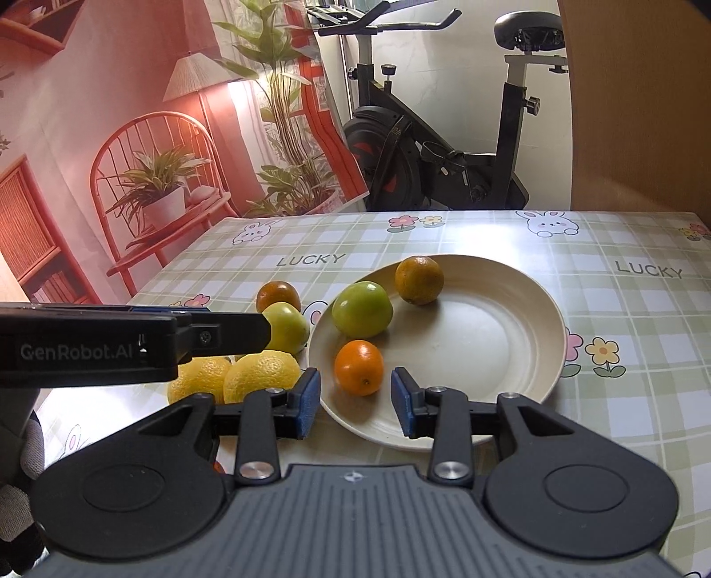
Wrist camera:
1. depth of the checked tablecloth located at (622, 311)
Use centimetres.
About 21.7 cm
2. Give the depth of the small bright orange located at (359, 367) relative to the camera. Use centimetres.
About 21.1 cm
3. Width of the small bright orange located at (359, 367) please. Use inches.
About 1.3 in
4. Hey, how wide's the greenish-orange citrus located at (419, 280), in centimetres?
About 4.1 cm
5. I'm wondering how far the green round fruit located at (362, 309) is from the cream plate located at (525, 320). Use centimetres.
About 12.8 cm
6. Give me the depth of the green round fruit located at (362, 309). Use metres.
About 0.253 m
